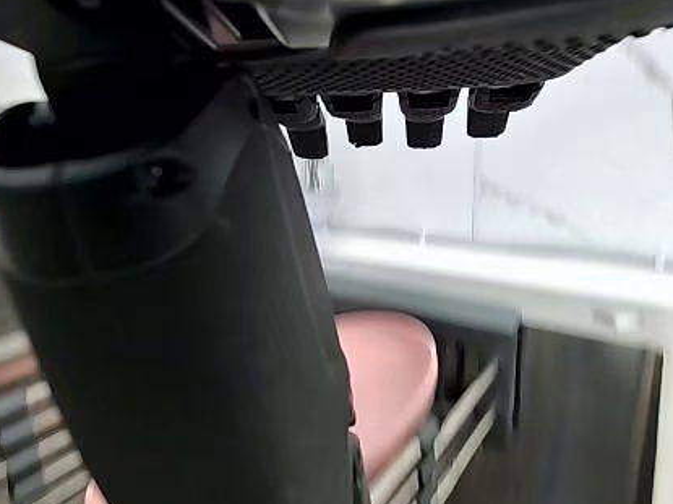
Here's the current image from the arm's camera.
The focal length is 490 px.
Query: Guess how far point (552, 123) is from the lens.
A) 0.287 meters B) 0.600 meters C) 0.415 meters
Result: C
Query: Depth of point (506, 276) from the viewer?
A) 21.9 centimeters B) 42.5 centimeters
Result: B
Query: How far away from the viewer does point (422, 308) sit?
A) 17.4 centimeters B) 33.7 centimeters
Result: B
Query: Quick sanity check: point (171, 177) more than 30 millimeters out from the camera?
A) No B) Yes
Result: B
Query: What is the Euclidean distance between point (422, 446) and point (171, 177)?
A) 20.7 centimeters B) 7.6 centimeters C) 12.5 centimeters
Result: A
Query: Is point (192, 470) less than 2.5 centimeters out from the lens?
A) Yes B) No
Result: B
